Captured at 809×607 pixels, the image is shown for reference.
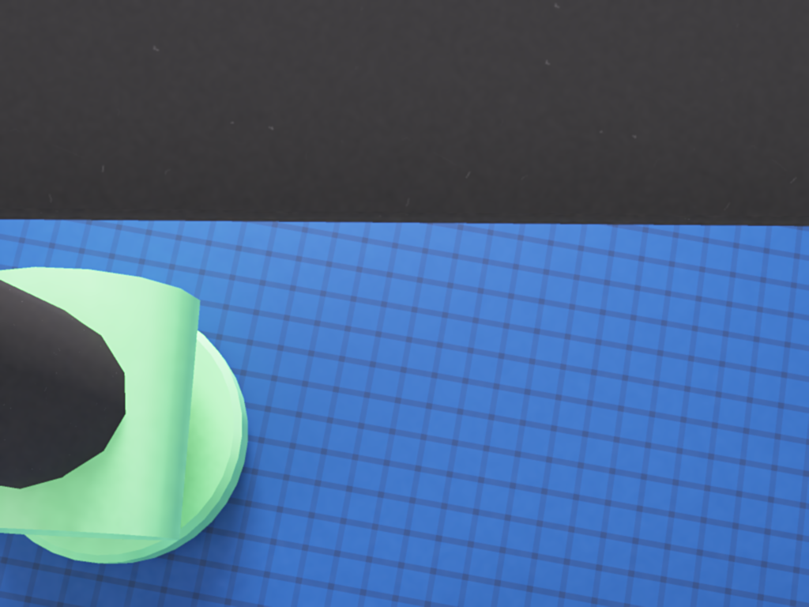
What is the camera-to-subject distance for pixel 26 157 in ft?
0.529

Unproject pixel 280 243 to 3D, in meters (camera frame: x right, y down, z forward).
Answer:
(-0.074, -0.036, 0.705)

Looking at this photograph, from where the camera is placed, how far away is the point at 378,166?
171 millimetres

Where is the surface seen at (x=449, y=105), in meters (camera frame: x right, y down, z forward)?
(0.006, -0.027, 0.164)

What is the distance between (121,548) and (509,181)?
1.651 ft

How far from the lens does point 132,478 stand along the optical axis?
0.536 m

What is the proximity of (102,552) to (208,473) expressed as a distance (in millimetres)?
69

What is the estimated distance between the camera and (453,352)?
0.691 m

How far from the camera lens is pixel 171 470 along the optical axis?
1.830ft

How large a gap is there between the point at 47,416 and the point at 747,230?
0.430 meters

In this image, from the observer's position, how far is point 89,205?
173mm

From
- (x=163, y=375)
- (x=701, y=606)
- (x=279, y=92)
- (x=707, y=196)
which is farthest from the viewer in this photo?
(x=701, y=606)

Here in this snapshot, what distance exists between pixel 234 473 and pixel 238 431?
0.024 metres

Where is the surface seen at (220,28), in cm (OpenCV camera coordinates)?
(-2.4, -3.5, 15.2)

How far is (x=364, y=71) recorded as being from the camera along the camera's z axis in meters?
0.158

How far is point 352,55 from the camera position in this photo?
0.157 metres

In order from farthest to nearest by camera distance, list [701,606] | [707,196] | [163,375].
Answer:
1. [701,606]
2. [163,375]
3. [707,196]

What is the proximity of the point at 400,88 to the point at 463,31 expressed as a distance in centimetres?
1.1

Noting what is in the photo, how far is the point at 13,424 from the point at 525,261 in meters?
0.341

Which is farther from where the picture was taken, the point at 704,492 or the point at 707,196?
the point at 704,492

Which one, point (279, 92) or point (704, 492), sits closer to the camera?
point (279, 92)

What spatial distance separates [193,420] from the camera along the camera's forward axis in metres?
0.645

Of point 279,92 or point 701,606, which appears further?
point 701,606
